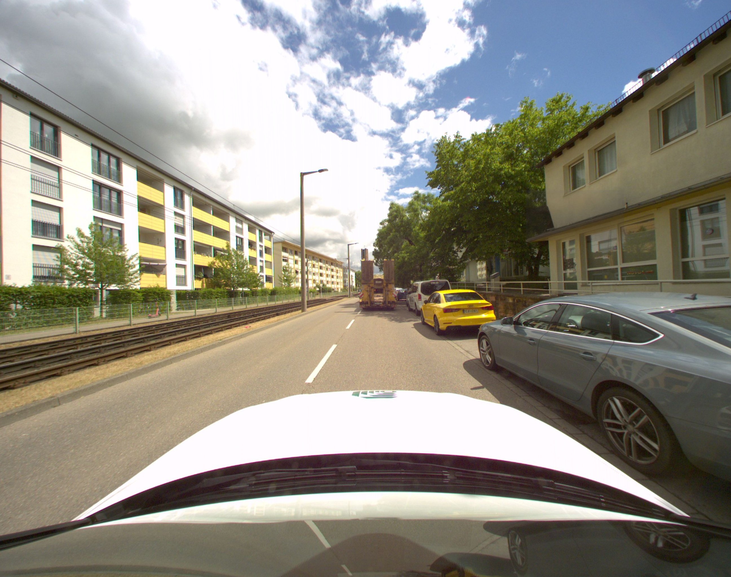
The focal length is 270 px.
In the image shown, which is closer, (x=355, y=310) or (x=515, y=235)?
(x=515, y=235)

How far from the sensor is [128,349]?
24.5 feet

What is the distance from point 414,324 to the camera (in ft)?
37.1

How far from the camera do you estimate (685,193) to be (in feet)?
21.6

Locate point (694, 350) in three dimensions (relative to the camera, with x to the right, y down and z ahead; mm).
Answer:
(2350, 455, 1986)

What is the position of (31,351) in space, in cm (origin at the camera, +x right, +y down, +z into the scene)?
(-1101, 205, 887)

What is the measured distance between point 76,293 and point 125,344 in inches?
465

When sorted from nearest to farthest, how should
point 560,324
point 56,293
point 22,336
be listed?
point 560,324 → point 22,336 → point 56,293

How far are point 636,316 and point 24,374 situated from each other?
10783 mm

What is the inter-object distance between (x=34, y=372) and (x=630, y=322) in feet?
35.2

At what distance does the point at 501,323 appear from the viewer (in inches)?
168

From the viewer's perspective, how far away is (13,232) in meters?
15.9

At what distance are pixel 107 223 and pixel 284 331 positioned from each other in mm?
22279

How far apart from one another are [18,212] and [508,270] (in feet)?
125

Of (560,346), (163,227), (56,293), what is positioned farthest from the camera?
(163,227)

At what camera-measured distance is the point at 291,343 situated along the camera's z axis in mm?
7855

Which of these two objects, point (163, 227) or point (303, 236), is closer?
point (303, 236)

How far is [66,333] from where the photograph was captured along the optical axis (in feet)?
37.4

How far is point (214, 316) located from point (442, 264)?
684 inches

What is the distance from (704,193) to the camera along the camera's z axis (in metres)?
6.66

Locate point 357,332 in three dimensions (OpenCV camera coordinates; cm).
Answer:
(-46, 156, 947)

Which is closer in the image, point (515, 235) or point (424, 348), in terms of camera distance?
point (424, 348)

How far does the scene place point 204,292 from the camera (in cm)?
2856
